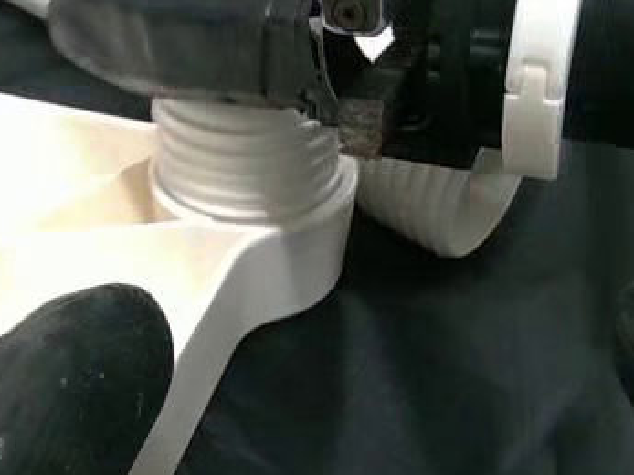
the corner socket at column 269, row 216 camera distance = 0.185 metres.
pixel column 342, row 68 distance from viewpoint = 0.124 metres.
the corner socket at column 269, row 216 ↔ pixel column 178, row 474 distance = 0.065 metres.
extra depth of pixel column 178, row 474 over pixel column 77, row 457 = 0.096 metres.
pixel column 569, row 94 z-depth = 0.124 metres.
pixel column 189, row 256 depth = 0.178 metres.
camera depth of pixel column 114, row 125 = 0.201 metres.
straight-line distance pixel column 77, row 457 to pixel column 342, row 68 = 0.078 metres.
